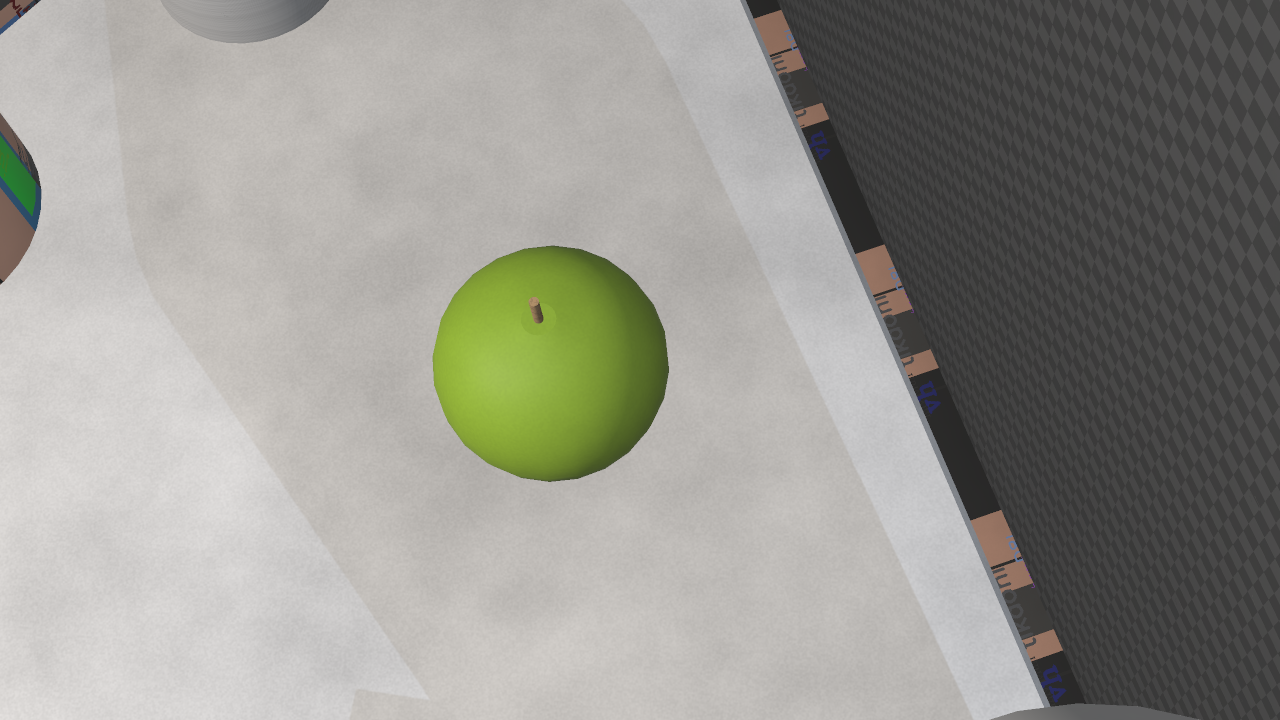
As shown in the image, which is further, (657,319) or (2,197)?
(2,197)

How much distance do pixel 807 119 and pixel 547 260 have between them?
96.0cm

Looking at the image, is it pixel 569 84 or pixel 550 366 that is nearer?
pixel 550 366

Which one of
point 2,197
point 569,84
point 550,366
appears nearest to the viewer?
point 550,366

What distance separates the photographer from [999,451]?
4.028 ft

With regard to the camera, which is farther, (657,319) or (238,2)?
(238,2)

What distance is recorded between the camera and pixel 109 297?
1.746 feet

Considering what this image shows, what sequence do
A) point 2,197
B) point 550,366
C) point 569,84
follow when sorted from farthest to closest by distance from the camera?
point 569,84
point 2,197
point 550,366

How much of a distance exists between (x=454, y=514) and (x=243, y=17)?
165mm

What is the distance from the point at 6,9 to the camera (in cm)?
56.4

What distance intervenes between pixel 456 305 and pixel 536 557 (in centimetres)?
7.2

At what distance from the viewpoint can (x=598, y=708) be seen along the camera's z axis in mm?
477

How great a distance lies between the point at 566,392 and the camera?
45.6cm

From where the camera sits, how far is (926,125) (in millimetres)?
1137

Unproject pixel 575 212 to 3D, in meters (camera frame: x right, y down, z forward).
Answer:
(-0.018, -0.042, 0.533)

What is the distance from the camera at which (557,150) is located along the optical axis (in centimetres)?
54.1

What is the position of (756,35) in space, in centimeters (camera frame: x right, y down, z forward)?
(3.4, -9.6, 55.2)

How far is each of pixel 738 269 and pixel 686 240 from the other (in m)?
0.017

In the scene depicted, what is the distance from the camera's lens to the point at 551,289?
46.3 centimetres

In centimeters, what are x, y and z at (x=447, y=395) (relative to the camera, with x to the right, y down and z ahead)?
(-4.8, 0.9, 47.0)

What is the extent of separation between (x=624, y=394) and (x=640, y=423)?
0.013 metres

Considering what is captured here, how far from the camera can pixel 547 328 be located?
458mm

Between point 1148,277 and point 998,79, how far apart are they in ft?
0.549
